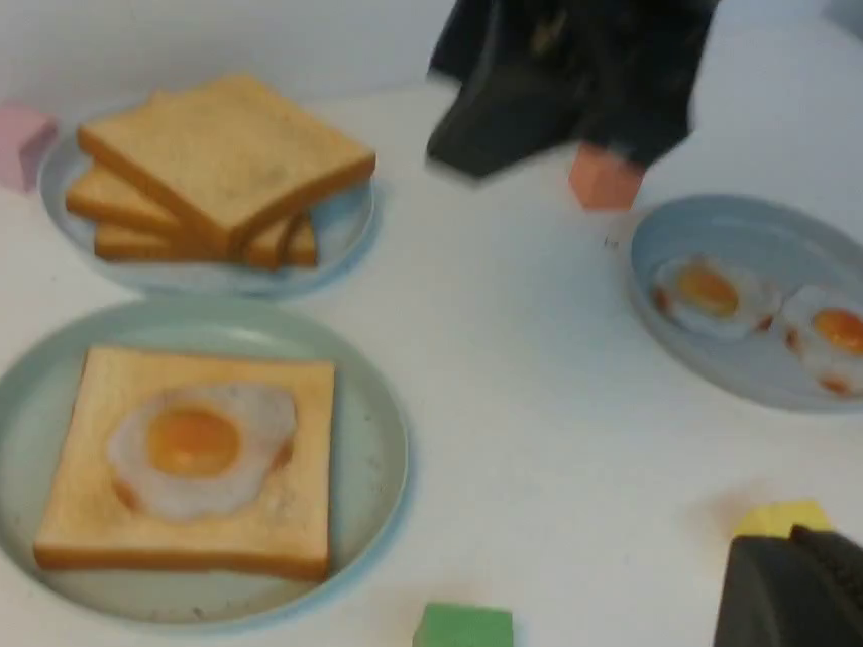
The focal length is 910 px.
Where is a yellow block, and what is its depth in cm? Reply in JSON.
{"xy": [774, 518], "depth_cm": 42.6}
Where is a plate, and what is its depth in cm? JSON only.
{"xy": [236, 326], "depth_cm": 48.4}
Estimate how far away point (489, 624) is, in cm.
36.3
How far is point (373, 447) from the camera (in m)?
0.45
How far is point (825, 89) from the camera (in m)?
0.83
